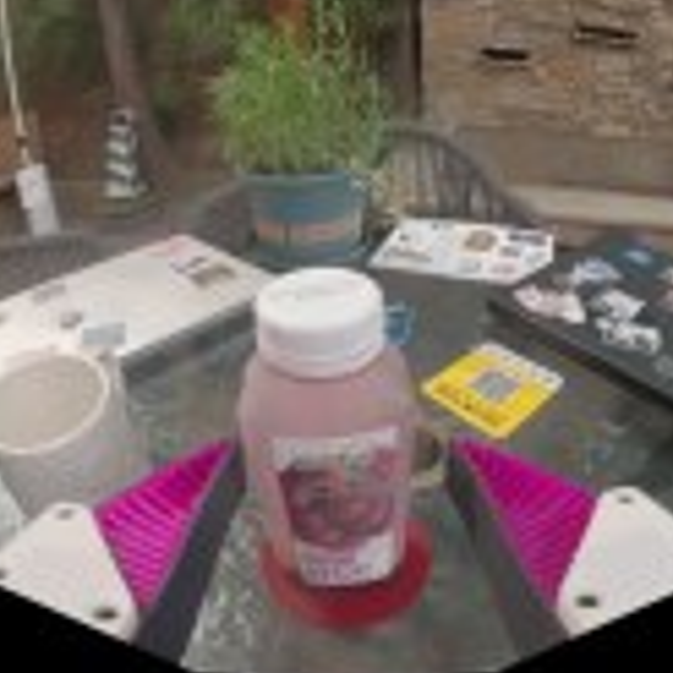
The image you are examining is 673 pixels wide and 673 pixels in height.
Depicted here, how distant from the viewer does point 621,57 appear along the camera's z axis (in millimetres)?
2265

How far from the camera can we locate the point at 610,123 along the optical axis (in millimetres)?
2541

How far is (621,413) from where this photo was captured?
11.72 inches

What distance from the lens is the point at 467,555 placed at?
0.228 m

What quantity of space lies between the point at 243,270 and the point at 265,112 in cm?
16.8

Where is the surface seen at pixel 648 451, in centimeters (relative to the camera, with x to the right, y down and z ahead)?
(20.5, 8.6, 26.3)

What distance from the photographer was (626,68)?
2.295 metres

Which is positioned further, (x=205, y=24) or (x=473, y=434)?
(x=205, y=24)

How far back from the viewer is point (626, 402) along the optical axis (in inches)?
11.99

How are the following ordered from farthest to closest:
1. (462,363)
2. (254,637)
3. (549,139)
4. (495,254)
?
(549,139), (495,254), (462,363), (254,637)

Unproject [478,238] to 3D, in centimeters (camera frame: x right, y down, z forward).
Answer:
(18.0, -12.1, 57.8)

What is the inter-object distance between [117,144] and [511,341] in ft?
9.888

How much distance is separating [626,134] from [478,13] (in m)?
1.275

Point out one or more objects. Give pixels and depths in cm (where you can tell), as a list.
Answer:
- book [117,303]: 44.5 cm
- yellow card [495,385]: 34.2 cm
- glass-topped desk [637,467]
- potted plant [303,150]: 45.9 cm
- white cup [51,424]: 25.0 cm
- bottle [325,440]

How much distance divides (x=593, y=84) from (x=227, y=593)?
10.763 feet

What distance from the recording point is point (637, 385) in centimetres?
30.1

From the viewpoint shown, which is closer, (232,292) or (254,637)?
(254,637)

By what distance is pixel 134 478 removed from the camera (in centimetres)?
23.2
